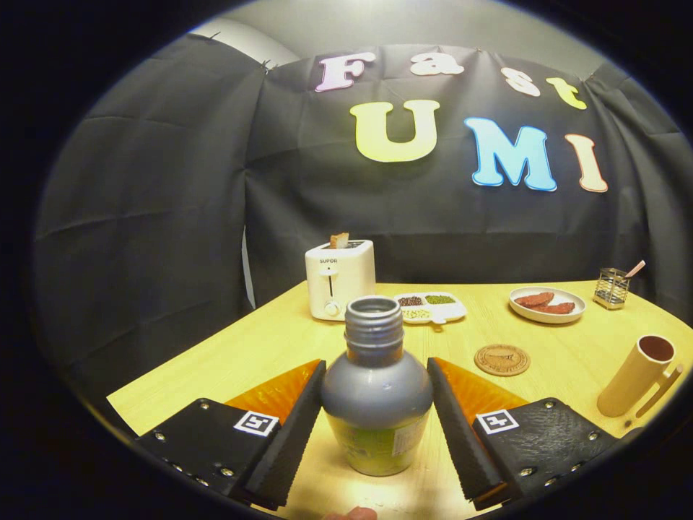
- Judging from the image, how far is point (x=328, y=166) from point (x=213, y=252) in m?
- approximately 0.518 metres
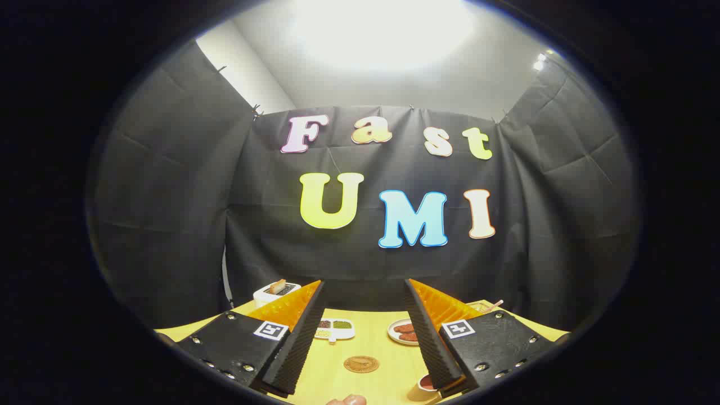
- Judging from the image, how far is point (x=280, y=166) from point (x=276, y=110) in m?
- approximately 1.703 metres
